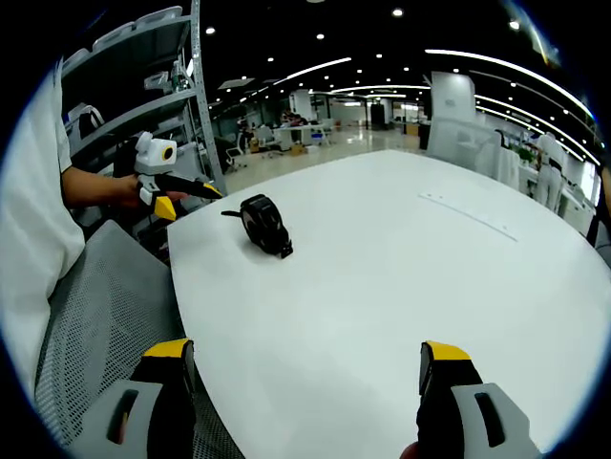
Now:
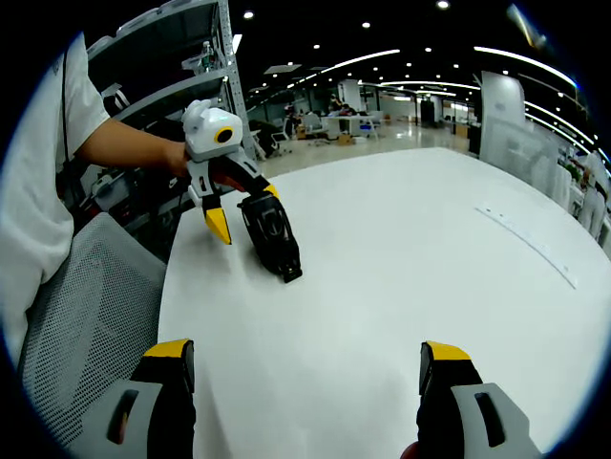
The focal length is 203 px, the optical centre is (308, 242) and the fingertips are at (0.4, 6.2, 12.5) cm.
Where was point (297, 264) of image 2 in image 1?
[288, 244]
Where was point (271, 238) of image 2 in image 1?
[270, 225]
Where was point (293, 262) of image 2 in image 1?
[286, 243]
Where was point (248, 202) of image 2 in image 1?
[248, 203]
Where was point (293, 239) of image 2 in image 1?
[283, 227]
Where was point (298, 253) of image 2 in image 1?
[288, 237]
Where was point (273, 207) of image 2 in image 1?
[269, 204]
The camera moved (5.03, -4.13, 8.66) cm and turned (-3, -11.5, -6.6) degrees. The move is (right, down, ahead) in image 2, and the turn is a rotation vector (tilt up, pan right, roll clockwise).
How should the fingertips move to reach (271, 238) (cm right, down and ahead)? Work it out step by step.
In image 1: (270, 225)
Lens distortion: small
Without the rotation = (270, 225) rotated by (3, 11.5, 6.6) degrees = (314, 213)
Disparity in x = 314 - 271 = 43 px
Pixels from centre = 314 - 308 = 6 px
Depth = (focal length · move right - pixels from centre · move ahead) / disparity = (203 · 5.03 - 6 · 8.66) / 43 = (1021.09 - 51.96) / 43 = 969.13 / 43 = 22.5 cm
Right of the camera = (x - centre x) · depth / focal length = (271 - 308) · 22.5 / 203 = -4.1 cm
Down from the camera = (y - centre y) · depth / focal length = (238 - 242) · 22.5 / 203 = -0.4 cm
Offset = (right, down, depth) - fingertips = (-4.1, -0.4, 22.5) - (0.4, 6.2, 12.5) = (-4.5, -6.6, 10.0) cm
Between the fingers? no
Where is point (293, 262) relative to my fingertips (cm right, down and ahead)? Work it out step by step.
In image 1: (286, 243)
Lens distortion: small
Without the rotation = (286, 243) rotated by (3, 11.5, 6.6) degrees = (327, 232)
Disparity in x = 327 - 293 = 34 px
Pixels from centre = 327 - 308 = 19 px
Depth = (focal length · move right - pixels from centre · move ahead) / disparity = (203 · 5.03 - 19 · 8.66) / 34 = (1021.09 - 164.54) / 34 = 856.55 / 34 = 25.2 cm
Right of the camera = (x - centre x) · depth / focal length = (293 - 308) · 25.2 / 203 = -1.9 cm
Down from the camera = (y - centre y) · depth / focal length = (262 - 242) · 25.2 / 203 = 2.5 cm
Offset = (right, down, depth) - fingertips = (-1.9, 2.5, 25.2) - (0.4, 6.2, 12.5) = (-2.3, -3.7, 12.7) cm
Between the fingers? no
